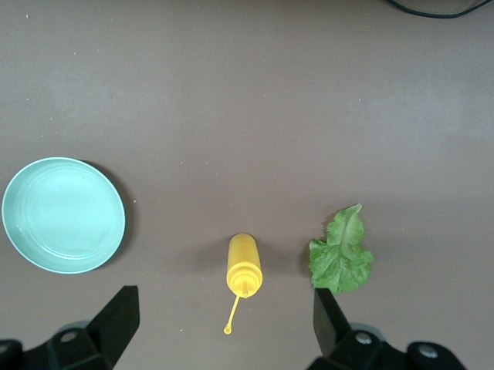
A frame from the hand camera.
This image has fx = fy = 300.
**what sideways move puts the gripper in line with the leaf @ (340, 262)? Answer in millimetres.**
178 mm right

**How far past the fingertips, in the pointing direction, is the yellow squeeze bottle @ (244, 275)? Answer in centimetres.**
21.3 cm

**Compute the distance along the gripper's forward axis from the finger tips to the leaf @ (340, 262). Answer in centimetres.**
35.4 cm

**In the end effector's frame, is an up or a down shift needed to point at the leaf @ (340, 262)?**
down

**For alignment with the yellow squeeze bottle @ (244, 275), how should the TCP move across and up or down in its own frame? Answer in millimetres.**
7 mm right / 81 mm down

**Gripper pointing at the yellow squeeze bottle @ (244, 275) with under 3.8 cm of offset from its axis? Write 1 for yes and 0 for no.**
0

